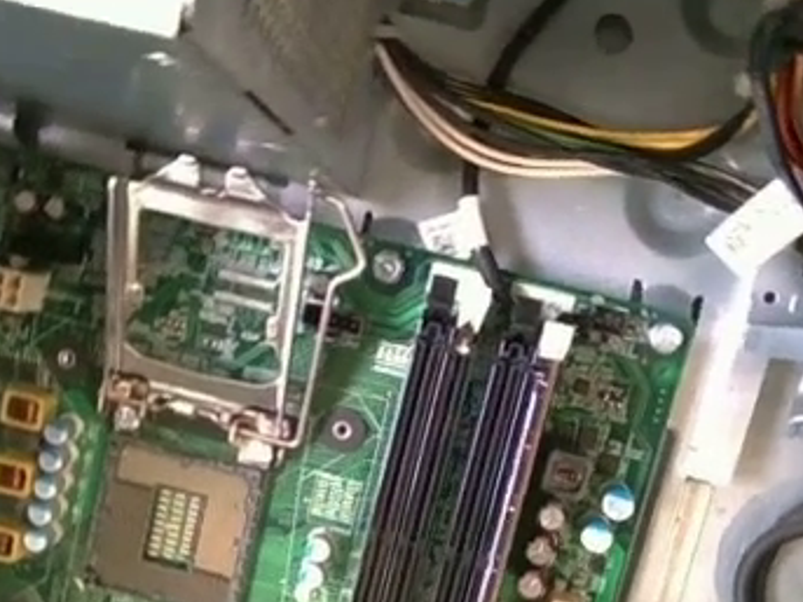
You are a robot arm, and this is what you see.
Input: For a two-finger grasp, how wide is the processor chip at (x=179, y=518) in centimeters?
Output: 4.1
Input: Where along the depth axis is the processor chip at (x=179, y=518), counting from the camera in centimeters?
Output: 24.6
